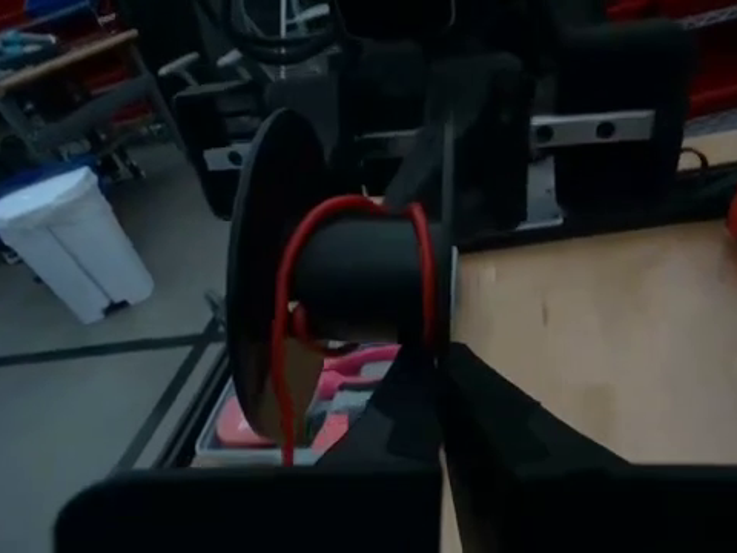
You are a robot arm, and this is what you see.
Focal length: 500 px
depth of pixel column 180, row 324 ~221 cm
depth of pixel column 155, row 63 ~351 cm
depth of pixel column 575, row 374 ~38 cm
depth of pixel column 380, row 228 ~11 cm
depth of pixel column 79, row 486 ~162 cm
